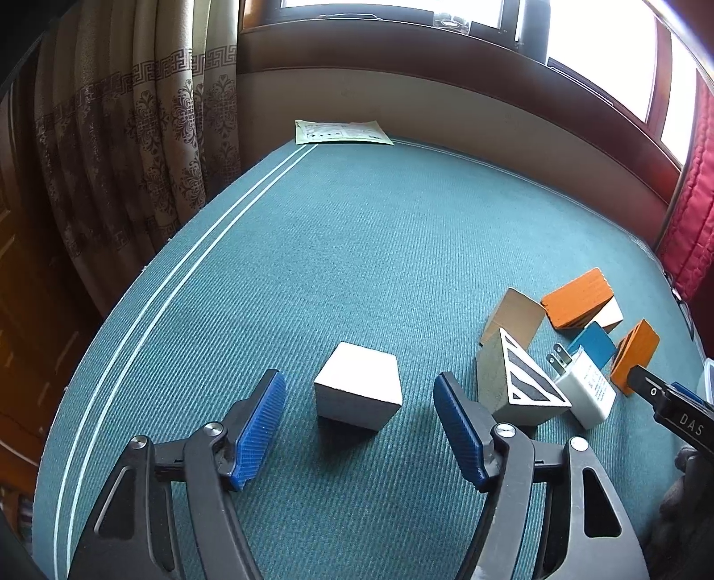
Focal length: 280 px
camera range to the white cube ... 0.094 m.
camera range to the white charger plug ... 0.110 m.
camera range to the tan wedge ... 0.144 m.
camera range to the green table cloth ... 0.194 m.
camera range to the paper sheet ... 0.365 m.
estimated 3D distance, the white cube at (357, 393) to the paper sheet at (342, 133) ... 0.399 m.
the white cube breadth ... 0.032 m.
